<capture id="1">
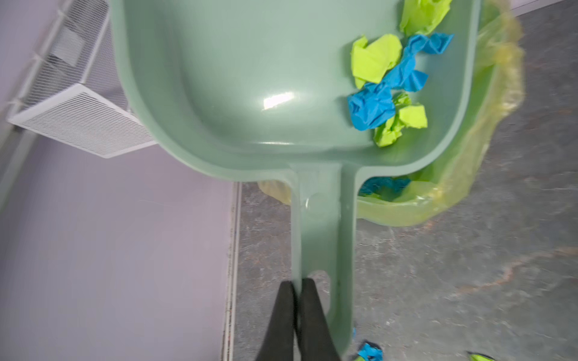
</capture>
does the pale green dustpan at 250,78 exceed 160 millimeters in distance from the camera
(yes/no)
No
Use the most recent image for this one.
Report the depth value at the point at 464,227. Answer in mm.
340
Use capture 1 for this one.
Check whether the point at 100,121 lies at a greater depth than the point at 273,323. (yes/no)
Yes
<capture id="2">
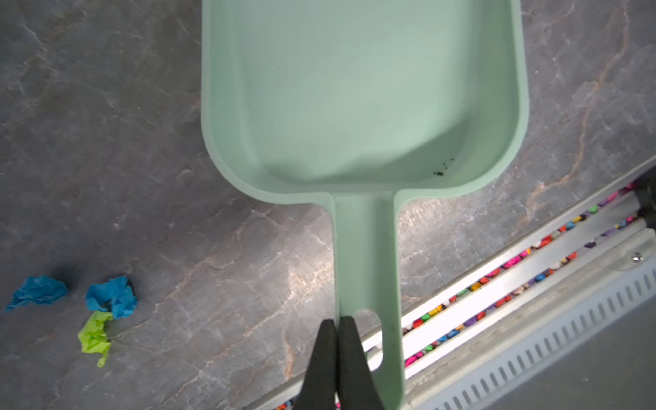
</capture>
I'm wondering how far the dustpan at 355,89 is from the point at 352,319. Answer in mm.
105
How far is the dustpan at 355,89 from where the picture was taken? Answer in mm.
124
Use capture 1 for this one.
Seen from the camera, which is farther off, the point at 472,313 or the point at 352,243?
point at 472,313
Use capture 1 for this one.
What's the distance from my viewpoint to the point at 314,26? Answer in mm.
107
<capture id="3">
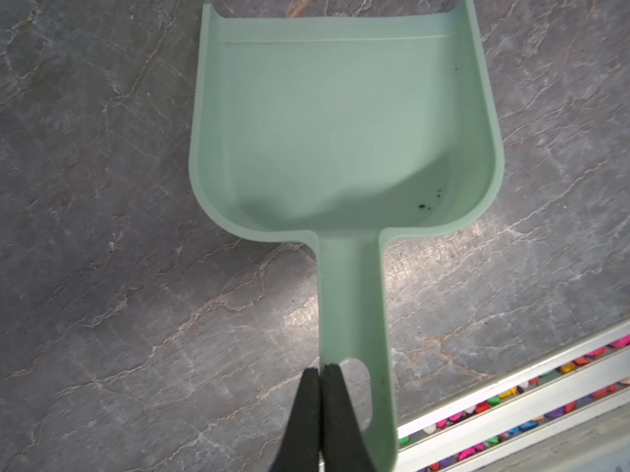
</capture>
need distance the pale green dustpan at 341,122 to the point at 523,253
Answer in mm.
145
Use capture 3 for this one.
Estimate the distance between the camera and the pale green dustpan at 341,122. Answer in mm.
147
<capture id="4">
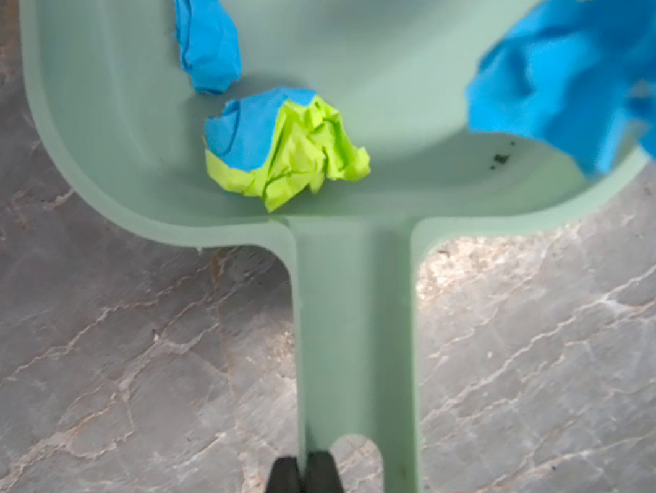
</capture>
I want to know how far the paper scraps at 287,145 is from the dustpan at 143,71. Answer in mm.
49
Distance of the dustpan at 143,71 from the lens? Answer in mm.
115
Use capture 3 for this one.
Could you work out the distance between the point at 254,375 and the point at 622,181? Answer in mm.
271
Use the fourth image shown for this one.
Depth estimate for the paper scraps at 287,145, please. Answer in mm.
106
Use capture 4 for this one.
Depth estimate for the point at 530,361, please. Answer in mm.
148
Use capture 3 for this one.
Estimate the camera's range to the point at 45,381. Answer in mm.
190
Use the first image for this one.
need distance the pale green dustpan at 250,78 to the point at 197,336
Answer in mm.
551
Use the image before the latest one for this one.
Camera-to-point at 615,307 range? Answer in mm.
183
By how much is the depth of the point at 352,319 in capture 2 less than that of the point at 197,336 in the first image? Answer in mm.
364
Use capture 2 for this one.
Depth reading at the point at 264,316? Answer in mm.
212
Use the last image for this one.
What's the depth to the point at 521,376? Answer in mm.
149
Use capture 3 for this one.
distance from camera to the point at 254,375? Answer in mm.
190
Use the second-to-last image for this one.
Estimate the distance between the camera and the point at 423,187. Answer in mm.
142
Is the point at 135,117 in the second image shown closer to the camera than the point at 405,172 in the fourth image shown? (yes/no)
No
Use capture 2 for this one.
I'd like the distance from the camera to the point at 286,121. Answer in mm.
127
